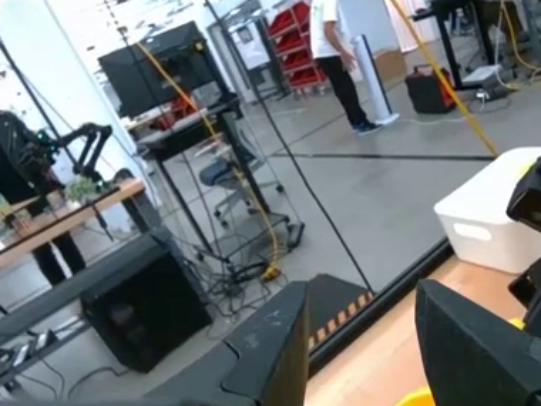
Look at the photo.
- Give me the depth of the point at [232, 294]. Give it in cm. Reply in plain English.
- The point at [232, 294] appears at a camera distance of 304.3cm.
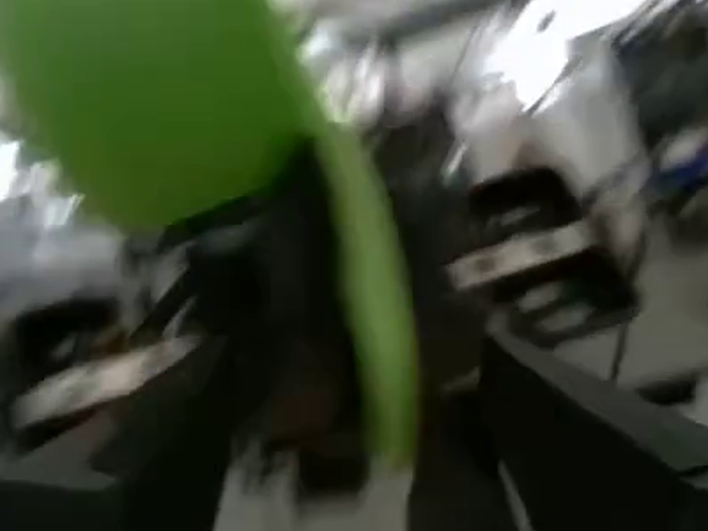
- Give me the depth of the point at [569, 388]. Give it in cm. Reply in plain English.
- The point at [569, 388] appears at a camera distance of 8.3cm.
